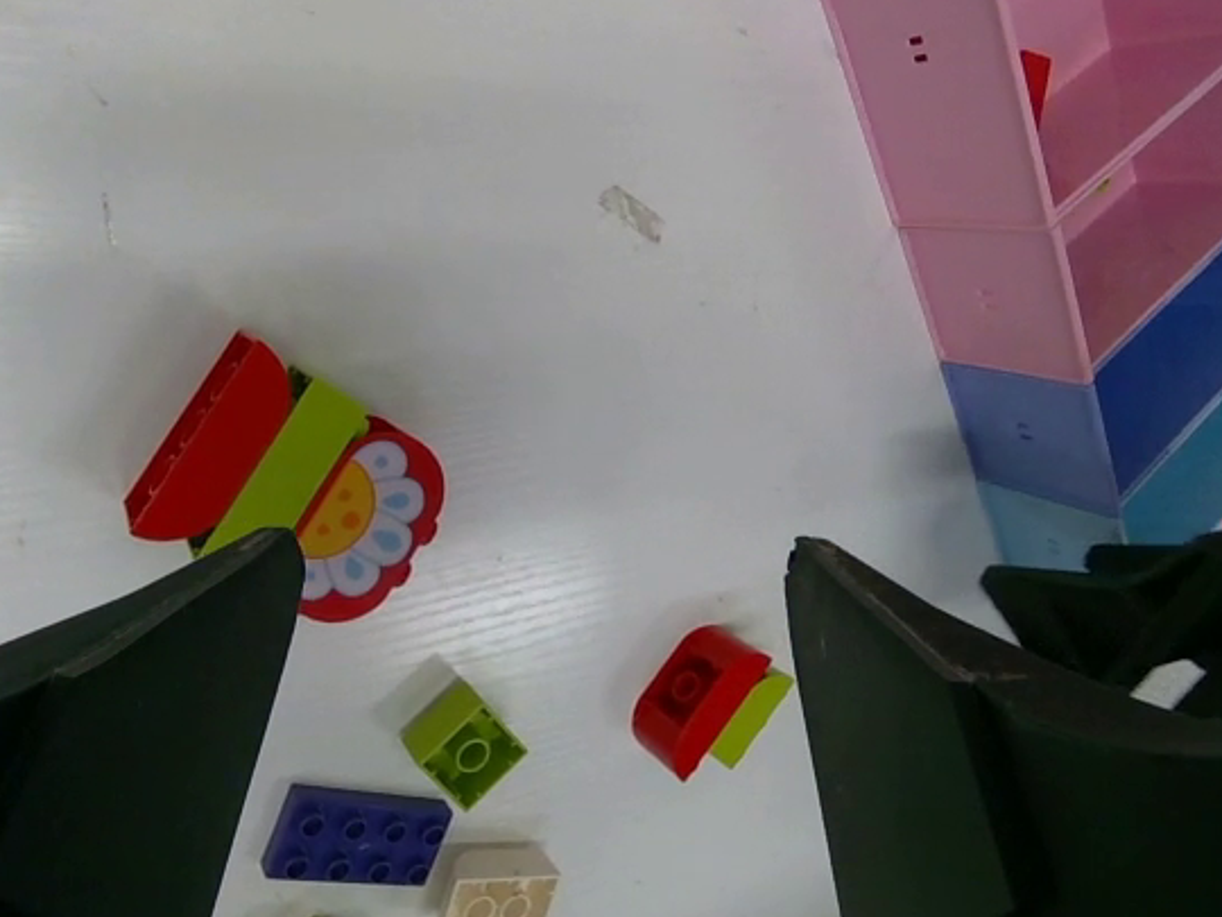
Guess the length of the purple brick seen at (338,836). 2.4 in
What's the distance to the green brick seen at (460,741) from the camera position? 12.6 in
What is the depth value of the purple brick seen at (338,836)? 12.4 in
